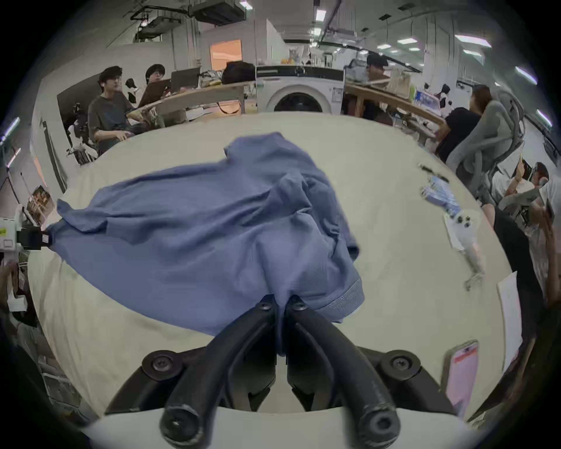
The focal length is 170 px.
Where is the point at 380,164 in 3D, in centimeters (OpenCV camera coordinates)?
(24.2, -14.4, 33.7)

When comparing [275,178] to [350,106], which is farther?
[350,106]

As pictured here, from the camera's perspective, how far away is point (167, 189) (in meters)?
0.252

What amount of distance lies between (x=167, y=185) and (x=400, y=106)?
1378 mm

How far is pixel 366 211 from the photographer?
234 mm

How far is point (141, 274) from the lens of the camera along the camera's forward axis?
0.153m

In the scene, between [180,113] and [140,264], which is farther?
[180,113]

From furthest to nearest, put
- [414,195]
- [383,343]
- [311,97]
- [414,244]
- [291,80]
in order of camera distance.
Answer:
[311,97] > [291,80] > [414,195] > [414,244] > [383,343]

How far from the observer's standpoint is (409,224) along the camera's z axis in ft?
0.714

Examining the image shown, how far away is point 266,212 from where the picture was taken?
20.1cm

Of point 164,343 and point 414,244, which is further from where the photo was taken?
point 414,244

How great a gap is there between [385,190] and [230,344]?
1.072 feet

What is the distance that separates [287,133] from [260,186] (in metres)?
0.312

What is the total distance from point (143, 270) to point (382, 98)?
53.68 inches

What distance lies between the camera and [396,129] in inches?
25.87

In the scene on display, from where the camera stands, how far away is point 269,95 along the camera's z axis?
0.906 meters

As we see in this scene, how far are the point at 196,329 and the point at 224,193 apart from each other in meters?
0.183

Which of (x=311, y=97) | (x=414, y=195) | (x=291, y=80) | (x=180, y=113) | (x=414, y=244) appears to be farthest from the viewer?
(x=180, y=113)

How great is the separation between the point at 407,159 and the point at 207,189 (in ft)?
1.746

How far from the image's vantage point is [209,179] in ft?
0.853

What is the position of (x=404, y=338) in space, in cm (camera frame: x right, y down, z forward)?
(13.4, 12.3, 11.7)

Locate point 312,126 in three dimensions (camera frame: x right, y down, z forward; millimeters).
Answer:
(114, -345, 514)

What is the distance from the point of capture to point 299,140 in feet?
1.348
